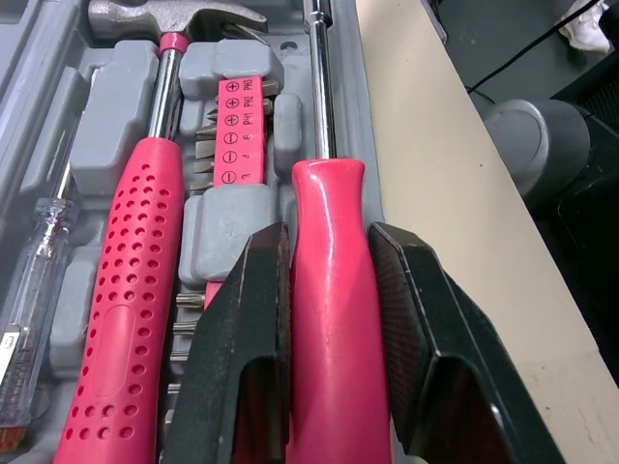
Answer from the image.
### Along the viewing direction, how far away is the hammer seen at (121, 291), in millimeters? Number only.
90

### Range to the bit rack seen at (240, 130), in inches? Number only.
4.6

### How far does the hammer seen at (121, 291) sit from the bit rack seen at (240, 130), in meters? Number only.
0.058

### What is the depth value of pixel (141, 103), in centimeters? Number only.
12.1

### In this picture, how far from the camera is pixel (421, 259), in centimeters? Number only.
7.3

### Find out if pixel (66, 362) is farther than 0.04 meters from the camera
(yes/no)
Yes.

